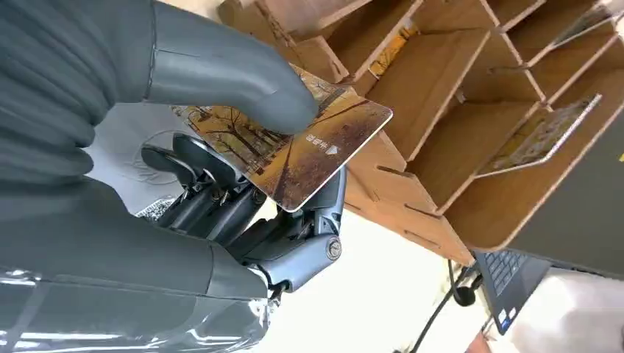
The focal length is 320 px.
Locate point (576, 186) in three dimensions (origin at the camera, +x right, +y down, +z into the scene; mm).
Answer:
(283, 8, 337)

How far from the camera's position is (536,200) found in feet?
0.553

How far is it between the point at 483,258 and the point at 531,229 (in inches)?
3.79

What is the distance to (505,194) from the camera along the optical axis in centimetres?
18.3

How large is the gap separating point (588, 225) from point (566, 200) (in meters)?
0.043

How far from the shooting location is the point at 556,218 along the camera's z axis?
0.323m

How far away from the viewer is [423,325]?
1.310 feet

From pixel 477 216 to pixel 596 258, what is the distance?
0.576 feet

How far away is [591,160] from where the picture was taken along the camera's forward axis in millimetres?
350

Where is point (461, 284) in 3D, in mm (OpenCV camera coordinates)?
(199, 142, 424)

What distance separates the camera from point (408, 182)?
0.499 feet

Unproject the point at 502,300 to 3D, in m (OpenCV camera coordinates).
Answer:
(0.290, 0.184, 0.480)

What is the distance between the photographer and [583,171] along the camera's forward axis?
34.5 cm

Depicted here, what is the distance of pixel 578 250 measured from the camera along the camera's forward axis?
0.931 feet

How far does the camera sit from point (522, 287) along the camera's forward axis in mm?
502
